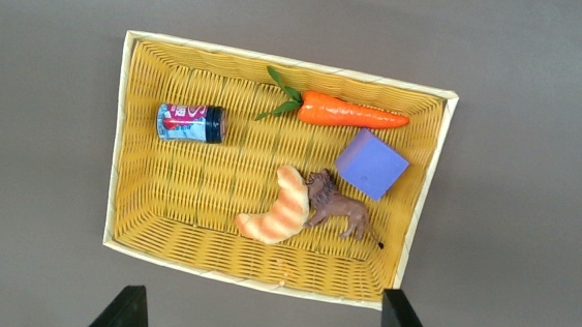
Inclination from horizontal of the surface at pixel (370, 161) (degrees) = 4 deg
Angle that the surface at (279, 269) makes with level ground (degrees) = 63 deg
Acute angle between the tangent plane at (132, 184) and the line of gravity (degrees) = 21 deg
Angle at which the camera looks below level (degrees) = 76 deg
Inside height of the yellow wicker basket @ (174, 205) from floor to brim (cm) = 6.2cm
